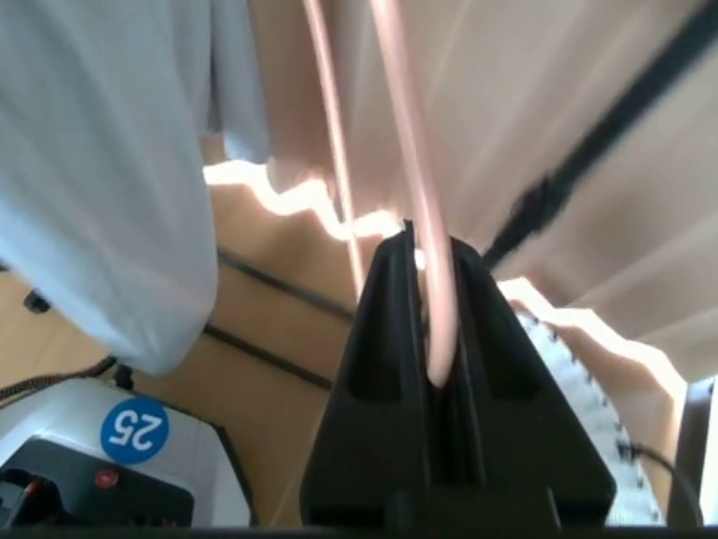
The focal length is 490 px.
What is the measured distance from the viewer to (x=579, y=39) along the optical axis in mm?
541

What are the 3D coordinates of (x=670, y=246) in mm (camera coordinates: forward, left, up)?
(786, -529, 39)

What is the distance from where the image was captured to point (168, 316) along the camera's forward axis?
0.69 m

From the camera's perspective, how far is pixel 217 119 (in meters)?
0.77

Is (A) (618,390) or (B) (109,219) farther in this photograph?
(A) (618,390)

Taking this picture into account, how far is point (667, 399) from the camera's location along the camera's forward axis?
1.13m

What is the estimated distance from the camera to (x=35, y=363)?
3.306 feet

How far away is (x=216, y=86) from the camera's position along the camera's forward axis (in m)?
0.71

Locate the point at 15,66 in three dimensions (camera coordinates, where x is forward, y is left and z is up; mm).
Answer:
(384, 260, 154)

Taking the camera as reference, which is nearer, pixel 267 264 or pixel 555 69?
pixel 555 69

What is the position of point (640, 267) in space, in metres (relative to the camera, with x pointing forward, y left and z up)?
(0.872, -0.528, 0.004)

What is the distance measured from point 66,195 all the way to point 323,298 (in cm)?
66.2

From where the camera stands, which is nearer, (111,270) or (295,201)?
(111,270)

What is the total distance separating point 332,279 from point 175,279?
46.3cm

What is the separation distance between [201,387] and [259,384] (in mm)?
115

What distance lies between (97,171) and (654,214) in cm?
76.6

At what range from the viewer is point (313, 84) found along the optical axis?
0.85 m

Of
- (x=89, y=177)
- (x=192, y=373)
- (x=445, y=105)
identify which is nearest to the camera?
(x=89, y=177)

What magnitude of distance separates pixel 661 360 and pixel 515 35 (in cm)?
93.2

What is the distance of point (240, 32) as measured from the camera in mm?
665

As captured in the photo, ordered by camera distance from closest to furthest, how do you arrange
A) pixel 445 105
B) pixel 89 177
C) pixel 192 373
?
pixel 89 177 < pixel 445 105 < pixel 192 373

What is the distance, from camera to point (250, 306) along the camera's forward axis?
1062 mm

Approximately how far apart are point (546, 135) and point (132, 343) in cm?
65.0
